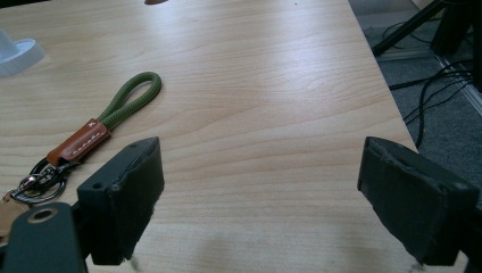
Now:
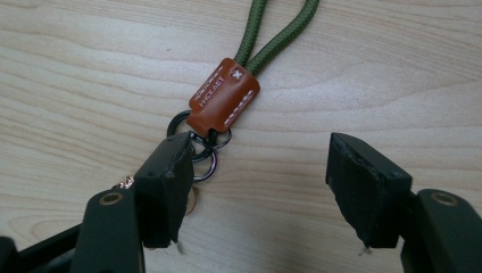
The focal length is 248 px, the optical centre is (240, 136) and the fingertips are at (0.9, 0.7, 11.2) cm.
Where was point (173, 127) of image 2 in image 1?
[37, 169]
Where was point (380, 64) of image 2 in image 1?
[196, 109]
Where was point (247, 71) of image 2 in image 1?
[100, 122]
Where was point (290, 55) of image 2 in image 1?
[139, 116]
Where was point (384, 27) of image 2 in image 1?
[200, 93]
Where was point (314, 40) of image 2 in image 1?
[156, 106]
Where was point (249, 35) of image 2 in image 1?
[111, 106]
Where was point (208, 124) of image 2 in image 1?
[59, 155]
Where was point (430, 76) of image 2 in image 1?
[228, 109]
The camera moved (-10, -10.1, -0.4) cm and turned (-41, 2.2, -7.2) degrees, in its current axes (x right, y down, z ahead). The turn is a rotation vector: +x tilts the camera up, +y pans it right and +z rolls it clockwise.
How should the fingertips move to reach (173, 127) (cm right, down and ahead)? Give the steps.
Same point in image 1: (37, 169)
Lens distortion: small
With the camera's turn undone = (37, 169) rotated by (41, -2.2, 7.2) degrees = (-22, -68)
Disparity in x = -22 - 173 = -195 px
Pixels from centre = -22 - 240 = -262 px
Depth = (focal length * move right - pixels from centre * move ahead) / disparity = (248 * (-10) - (-262) * (-0.4)) / (-195) = (-2480 - 104.8) / (-195) = -2584.8 / (-195) = 13.3 cm
Right of the camera = (x - centre x) * depth / focal length = (173 - 240) * 13.3 / 248 = -3.6 cm
Down from the camera = (y - centre y) * depth / focal length = (127 - 136) * 13.3 / 248 = -0.5 cm
Offset = (right, down, depth) - fingertips = (-3.6, -0.5, 13.3) - (0.9, 0.7, 11.2) = (-4.5, -1.2, 2.1) cm
Would closing now pinch that exact spot? no
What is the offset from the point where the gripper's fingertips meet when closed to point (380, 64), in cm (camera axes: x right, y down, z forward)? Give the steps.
Same point in image 1: (196, 109)
Lens distortion: small
With the camera's turn undone = (196, 109) rotated by (41, -2.2, 7.2) degrees = (183, -144)
Disparity in y = -144 - 64 = -208 px
Pixels from centre = -144 - 136 = -280 px
Depth = (focal length * move down - pixels from centre * move ahead) / disparity = (248 * (-10.1) - (-280) * (-0.4)) / (-208) = (-2504.8 - 112) / (-208) = -2616.8 / (-208) = 12.6 cm
Right of the camera = (x - centre x) * depth / focal length = (380 - 240) * 12.6 / 248 = 7.1 cm
Down from the camera = (y - centre y) * depth / focal length = (64 - 136) * 12.6 / 248 = -3.7 cm
Offset = (right, down, depth) - fingertips = (7.1, -3.7, 12.6) - (0.9, 0.7, 11.2) = (6.2, -4.4, 1.4) cm
Would closing now pinch that exact spot? no
